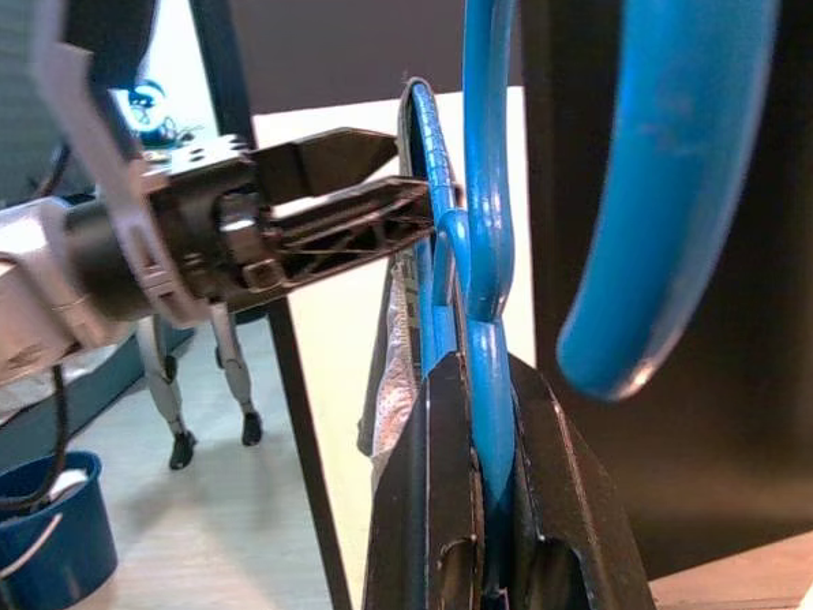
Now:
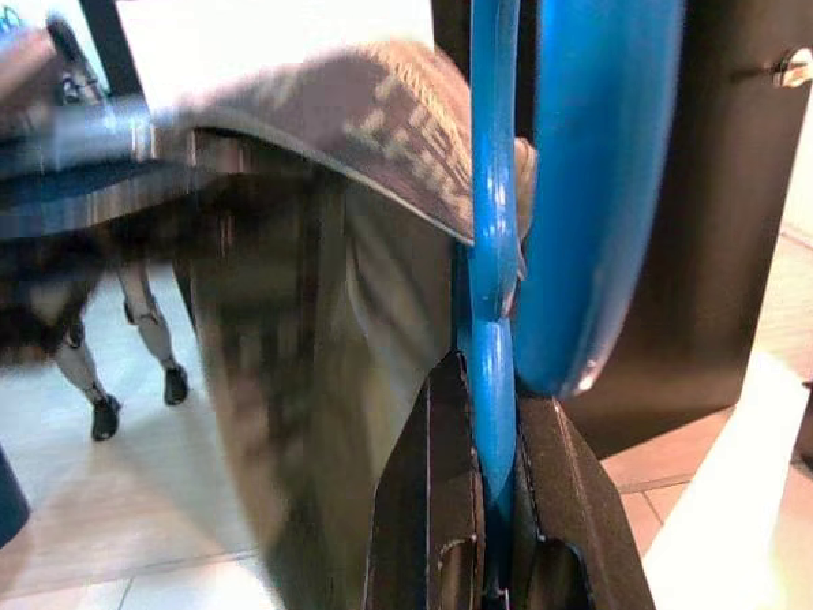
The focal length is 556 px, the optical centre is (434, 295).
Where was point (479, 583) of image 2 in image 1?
on the gripper
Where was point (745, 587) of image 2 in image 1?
out of view
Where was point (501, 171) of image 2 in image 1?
moved
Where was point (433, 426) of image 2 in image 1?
on the gripper
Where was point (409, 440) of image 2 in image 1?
on the gripper
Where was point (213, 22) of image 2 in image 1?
hidden
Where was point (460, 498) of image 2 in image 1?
on the gripper
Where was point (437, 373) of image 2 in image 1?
on the gripper
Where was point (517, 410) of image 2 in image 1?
on the gripper
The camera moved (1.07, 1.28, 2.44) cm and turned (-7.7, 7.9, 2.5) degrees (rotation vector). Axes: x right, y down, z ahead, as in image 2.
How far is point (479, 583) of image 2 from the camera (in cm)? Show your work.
In image 1: it moves with the camera, so can't triangulate
Depth ≈ 6.8 cm
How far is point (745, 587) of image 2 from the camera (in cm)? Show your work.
In image 1: out of view, so can't triangulate
Depth ≈ 92.7 cm
